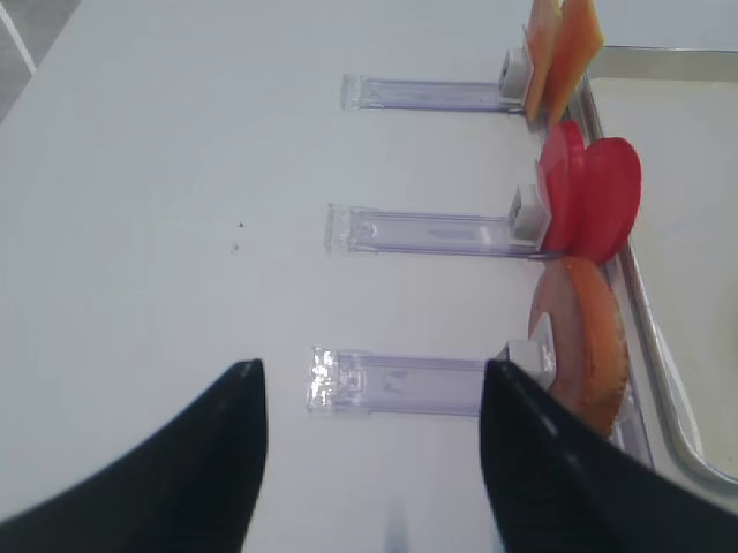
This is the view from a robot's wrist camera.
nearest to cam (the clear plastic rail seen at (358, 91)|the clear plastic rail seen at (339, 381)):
clear plastic rail seen at (339, 381)
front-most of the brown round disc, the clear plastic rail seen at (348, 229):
brown round disc
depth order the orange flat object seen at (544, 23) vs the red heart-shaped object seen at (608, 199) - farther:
orange flat object
